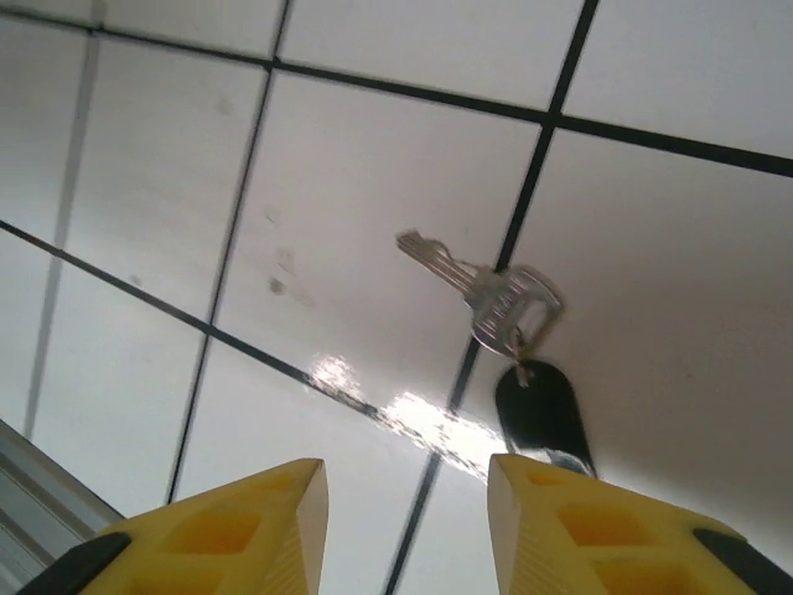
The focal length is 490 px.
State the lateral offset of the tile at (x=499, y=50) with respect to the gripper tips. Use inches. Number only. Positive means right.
+1.1
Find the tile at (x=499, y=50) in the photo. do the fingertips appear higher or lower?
lower
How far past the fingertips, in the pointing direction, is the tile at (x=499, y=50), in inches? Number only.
3.4
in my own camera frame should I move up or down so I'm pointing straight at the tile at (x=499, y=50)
up
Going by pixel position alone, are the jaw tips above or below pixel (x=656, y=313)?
below
